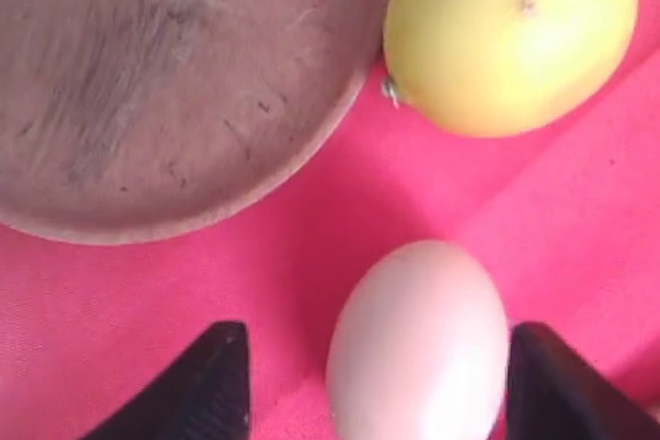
Q: Plotting raw top-origin pixel (x, y) centers on a standard y-up chart, which point sits nearer the chart's bottom, the egg at pixel (417, 363) or the lemon?
[1] the lemon
[2] the egg
A: 1
Q: Taking min over x of the image's centre point and the lemon, which would be picked, the centre or the object?
[1] the object
[2] the centre
A: 2
Q: Which side of the frame, right or left, holds the lemon?
[1] right
[2] left
A: 1
